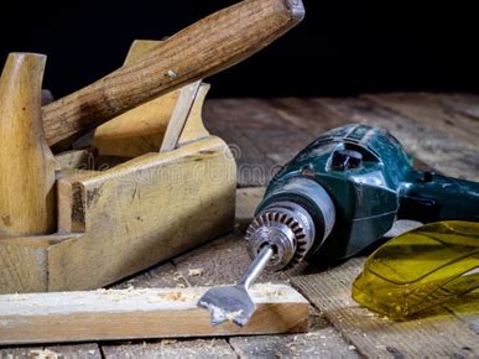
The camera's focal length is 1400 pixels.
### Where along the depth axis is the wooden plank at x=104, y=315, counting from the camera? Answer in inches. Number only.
39.3

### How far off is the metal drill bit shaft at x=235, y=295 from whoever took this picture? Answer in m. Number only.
0.990

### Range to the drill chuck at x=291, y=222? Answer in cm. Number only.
107.3

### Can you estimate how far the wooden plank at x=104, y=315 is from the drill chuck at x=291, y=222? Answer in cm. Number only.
17.0

